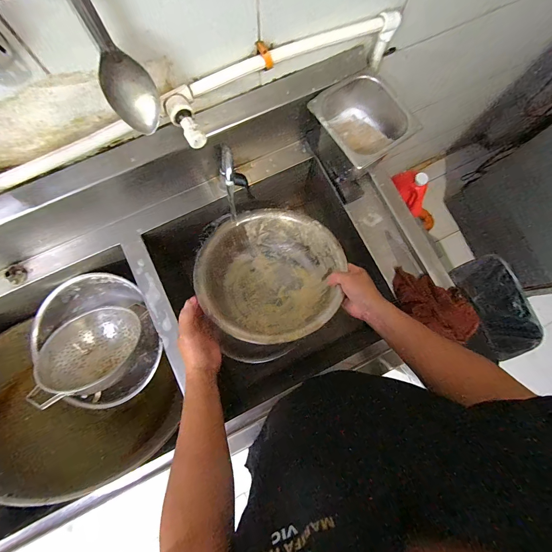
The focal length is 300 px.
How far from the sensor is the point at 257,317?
0.662 metres

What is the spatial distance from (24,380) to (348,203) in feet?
3.138

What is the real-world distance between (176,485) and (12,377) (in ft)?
2.201

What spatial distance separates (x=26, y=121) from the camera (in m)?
0.434

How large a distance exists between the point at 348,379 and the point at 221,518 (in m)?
0.264

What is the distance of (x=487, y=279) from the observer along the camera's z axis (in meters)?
1.109

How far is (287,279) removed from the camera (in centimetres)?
71.3

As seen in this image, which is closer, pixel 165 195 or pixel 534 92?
pixel 165 195

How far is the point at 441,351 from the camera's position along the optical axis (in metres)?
0.476

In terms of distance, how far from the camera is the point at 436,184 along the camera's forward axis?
153.7 centimetres

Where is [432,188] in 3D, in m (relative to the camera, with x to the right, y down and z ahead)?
(0.822, -0.459, 1.551)

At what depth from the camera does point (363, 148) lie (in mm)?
634

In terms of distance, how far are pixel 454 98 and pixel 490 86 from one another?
0.558 ft

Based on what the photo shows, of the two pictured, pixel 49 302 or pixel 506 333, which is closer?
pixel 49 302

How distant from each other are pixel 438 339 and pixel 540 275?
4.030 feet

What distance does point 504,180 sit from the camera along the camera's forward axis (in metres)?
1.201

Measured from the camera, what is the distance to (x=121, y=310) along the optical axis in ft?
2.625

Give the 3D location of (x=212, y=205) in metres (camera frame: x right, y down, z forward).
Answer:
(-0.157, -0.175, 0.730)

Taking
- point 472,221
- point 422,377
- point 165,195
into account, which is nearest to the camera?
point 422,377

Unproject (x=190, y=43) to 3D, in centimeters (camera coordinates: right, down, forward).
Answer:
(-12.8, -34.9, 44.4)

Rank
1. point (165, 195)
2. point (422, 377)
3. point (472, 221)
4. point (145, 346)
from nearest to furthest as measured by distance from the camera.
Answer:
point (422, 377) < point (165, 195) < point (145, 346) < point (472, 221)

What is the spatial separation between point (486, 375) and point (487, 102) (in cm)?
138.6

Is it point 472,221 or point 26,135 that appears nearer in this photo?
point 26,135
